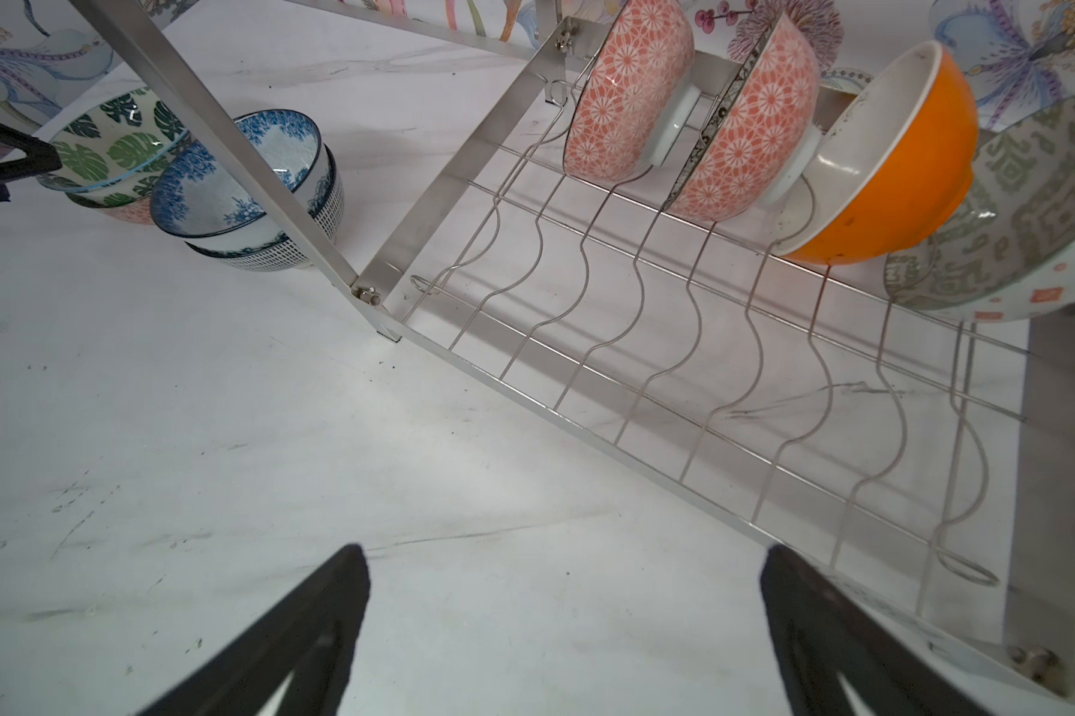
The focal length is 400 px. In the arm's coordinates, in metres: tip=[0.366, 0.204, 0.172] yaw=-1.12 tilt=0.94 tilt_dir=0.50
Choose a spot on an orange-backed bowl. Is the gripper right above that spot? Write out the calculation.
Orange-backed bowl: pixel (889, 170)
Where the gripper would land: (579, 565)
Gap right in the picture ≈ 0.148 m
Gap up in the picture ≈ 0.155 m
Picture right, in the arm's axes = (cos(yaw), sin(yaw)) = (cos(-1.12), sin(-1.12)) = (0.436, -0.900)
Picture up, in the arm's axes = (-sin(yaw), cos(yaw)) = (0.900, 0.436)
Move = gap right · picture right + gap up · picture up = 0.148 · (0.436, -0.900) + 0.155 · (0.900, 0.436) = (0.204, -0.066) m
Goal = tip + move = (0.366, 0.204) + (0.204, -0.066) = (0.570, 0.138) m
Length of the move = √(0.204² + (-0.066)²) = 0.214 m
Lined up (within 0.02 m)? 0.214 ≥ 0.02, so no
